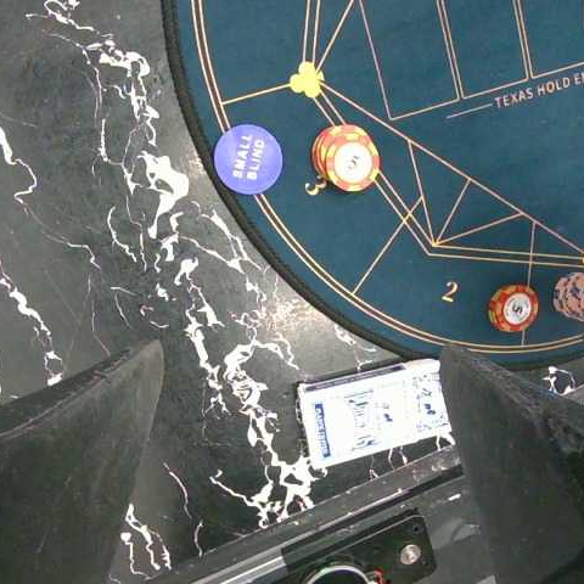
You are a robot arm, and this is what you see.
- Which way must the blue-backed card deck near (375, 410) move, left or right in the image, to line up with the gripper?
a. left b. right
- a. left
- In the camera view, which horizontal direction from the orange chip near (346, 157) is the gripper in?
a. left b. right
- a. left
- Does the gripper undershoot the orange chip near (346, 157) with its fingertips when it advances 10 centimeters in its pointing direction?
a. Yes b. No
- a. Yes
